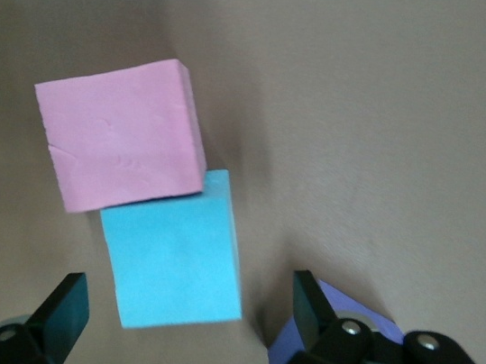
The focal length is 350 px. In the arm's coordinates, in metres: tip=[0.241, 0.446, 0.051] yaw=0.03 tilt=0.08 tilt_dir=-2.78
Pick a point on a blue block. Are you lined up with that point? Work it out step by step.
Blue block: at (173, 252)
Where the gripper would land: (191, 276)
Gap right in the image ≈ -0.008 m
Gap up in the image ≈ 0.014 m
Image right, in the arm's axes = (cos(yaw), sin(yaw)) = (cos(0.03), sin(0.03)) = (1.000, 0.030)
Image up, in the arm's axes = (-sin(yaw), cos(yaw)) = (-0.030, 1.000)
Move = gap right * image right + gap up * image up = -0.008 * (1.000, 0.030) + 0.014 * (-0.030, 1.000) = (-0.008, 0.014) m
Target = tip + move = (0.241, 0.446) + (-0.008, 0.014) = (0.233, 0.460) m
Distance to move = sqrt((-0.008)^2 + 0.014^2) = 0.016 m
Lined up (within 0.02 m)? 0.016 < 0.02, so yes
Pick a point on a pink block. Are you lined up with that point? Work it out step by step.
Pink block: at (123, 146)
Where the gripper would land: (191, 276)
Gap right in the image ≈ -0.028 m
Gap up in the image ≈ 0.062 m
Image right, in the arm's axes = (cos(yaw), sin(yaw)) = (cos(0.03), sin(0.03)) = (1.000, 0.030)
Image up, in the arm's axes = (-sin(yaw), cos(yaw)) = (-0.030, 1.000)
Move = gap right * image right + gap up * image up = -0.028 * (1.000, 0.030) + 0.062 * (-0.030, 1.000) = (-0.030, 0.061) m
Target = tip + move = (0.241, 0.446) + (-0.030, 0.061) = (0.211, 0.507) m
Distance to move = sqrt((-0.030)^2 + 0.061^2) = 0.068 m
Lined up (within 0.02 m)? 0.068 >= 0.02, so no
